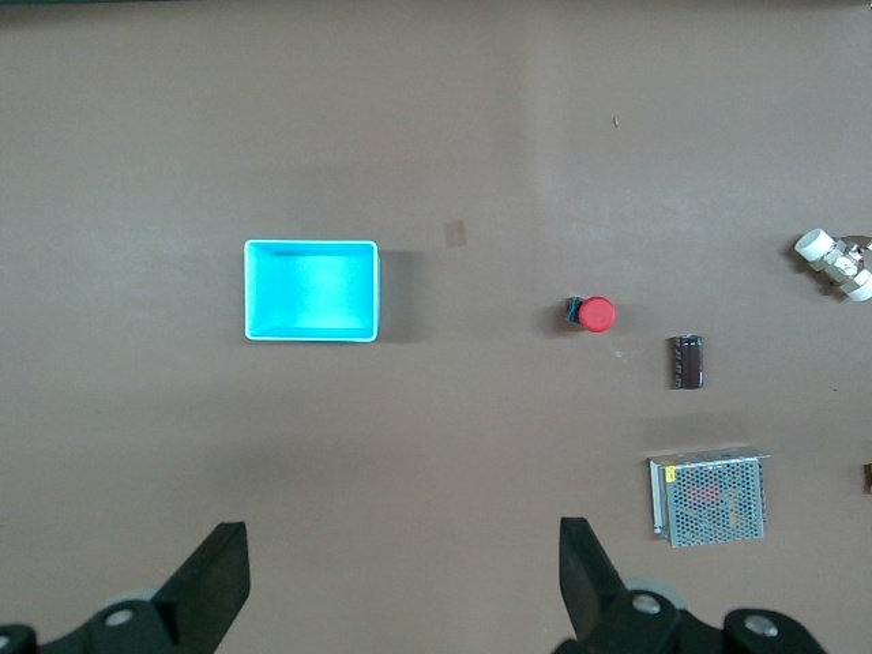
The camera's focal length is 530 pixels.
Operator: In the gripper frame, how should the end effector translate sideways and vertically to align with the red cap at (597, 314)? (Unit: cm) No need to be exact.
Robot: right 17 cm, up 5 cm
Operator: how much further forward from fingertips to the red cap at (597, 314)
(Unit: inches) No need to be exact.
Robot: 16 in
